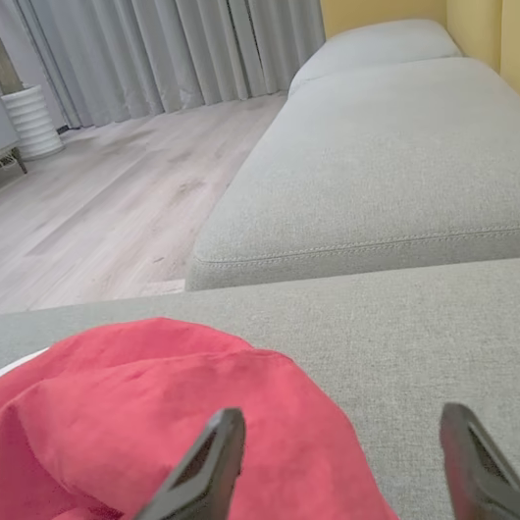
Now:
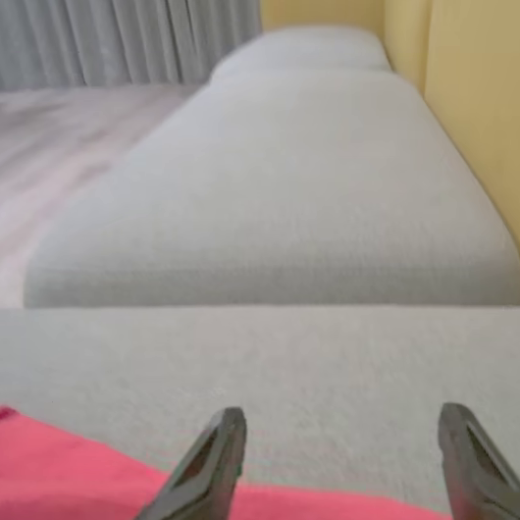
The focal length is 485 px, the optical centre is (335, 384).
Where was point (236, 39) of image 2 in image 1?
[299, 49]
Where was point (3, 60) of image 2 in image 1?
[90, 98]
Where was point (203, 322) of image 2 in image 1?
[370, 278]
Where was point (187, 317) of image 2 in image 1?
[356, 276]
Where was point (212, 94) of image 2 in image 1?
[300, 99]
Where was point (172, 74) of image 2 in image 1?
[241, 91]
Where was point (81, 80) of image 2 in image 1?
[160, 108]
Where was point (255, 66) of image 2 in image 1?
[331, 70]
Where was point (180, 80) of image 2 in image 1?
[248, 96]
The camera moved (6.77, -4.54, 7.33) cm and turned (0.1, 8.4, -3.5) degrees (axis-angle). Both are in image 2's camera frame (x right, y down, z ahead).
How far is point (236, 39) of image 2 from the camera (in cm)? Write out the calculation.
Match in image 1: (299, 49)
Lens distortion: too large to triangulate
Depth ~ 303.8 cm
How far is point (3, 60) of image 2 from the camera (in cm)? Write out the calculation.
Match in image 1: (90, 98)
Lens distortion: too large to triangulate
Depth ~ 307.1 cm
